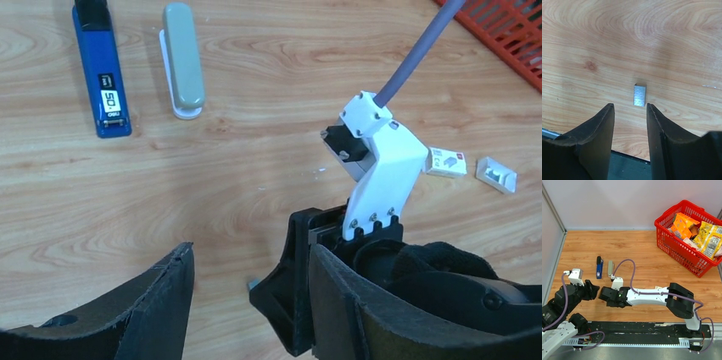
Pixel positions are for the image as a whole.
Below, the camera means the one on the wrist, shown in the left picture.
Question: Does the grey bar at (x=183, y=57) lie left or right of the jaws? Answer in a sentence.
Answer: For the grey bar at (x=183, y=57), it's left.

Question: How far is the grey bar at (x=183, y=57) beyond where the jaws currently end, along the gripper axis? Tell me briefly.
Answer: 25.0cm or so.

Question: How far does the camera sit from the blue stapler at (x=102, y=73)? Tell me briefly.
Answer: About 32.4cm from the camera.

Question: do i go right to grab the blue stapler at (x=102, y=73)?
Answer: no

